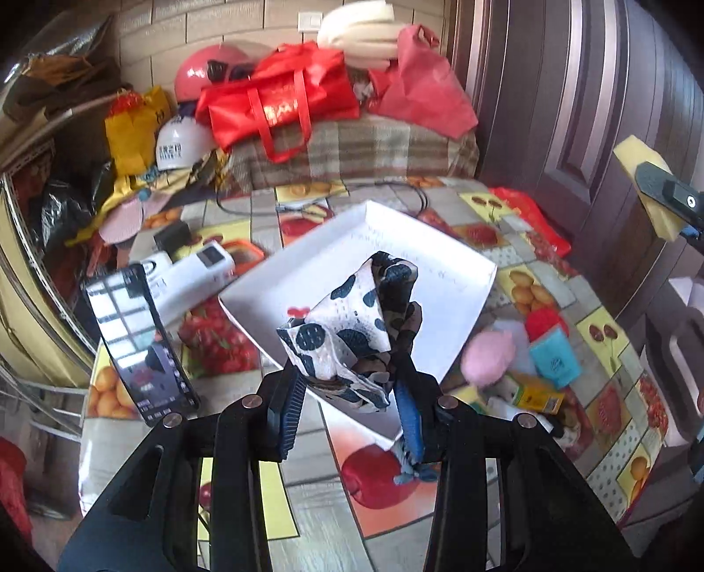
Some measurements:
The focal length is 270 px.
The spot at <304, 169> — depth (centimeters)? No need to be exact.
68

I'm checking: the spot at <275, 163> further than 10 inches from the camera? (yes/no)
yes

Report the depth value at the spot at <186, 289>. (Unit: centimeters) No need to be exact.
32

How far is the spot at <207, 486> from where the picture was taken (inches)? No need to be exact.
7

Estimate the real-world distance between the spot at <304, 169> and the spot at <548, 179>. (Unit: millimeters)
778

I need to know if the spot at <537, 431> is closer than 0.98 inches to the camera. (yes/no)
no

